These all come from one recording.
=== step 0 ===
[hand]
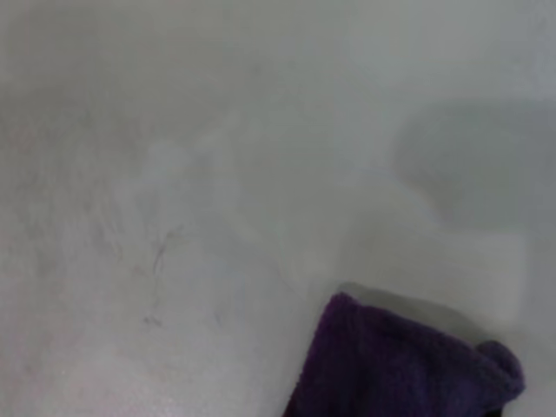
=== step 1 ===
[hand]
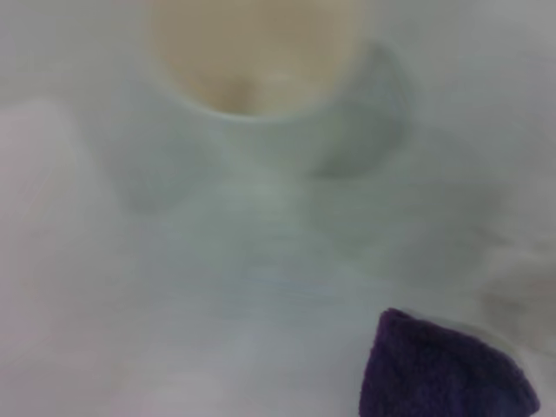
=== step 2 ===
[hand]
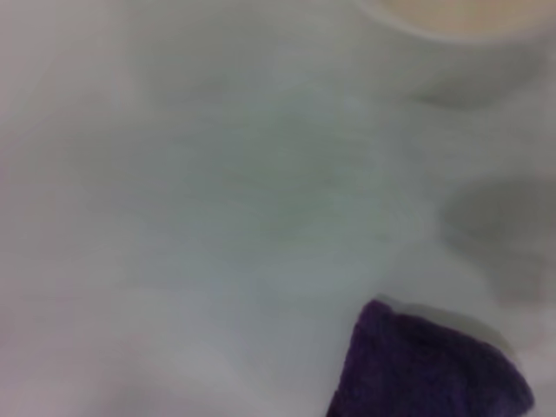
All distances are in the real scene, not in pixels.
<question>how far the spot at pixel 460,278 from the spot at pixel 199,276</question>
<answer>4.1in</answer>
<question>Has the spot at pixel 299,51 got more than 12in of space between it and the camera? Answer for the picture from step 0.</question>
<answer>no</answer>
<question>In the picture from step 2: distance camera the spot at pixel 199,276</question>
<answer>8.3in</answer>
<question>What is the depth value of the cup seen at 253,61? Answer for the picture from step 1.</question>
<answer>10.3in</answer>
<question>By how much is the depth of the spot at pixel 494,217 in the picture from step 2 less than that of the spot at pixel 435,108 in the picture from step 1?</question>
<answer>1.4in</answer>
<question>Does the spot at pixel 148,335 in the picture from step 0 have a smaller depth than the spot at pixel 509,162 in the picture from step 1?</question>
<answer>yes</answer>
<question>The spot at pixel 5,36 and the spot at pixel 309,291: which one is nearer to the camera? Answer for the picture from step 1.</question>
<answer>the spot at pixel 309,291</answer>
